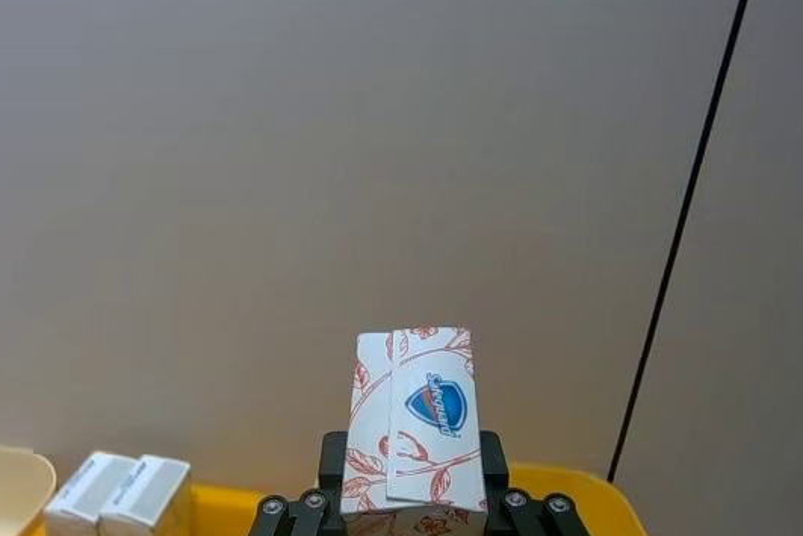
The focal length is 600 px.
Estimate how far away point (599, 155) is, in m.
0.314
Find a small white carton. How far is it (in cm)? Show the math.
Position in the image: (413, 492)
Edge pixels: (347, 453), (478, 450)
Size in the image = √((478 - 347)² + (453 - 450)²) = 131 px
Physical size ≈ 3.3 cm
Depth = focal length × physical size / size in the image = 600 × 3.3 / 131 = 15.1 cm
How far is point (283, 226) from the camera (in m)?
0.349
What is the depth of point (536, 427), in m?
0.390
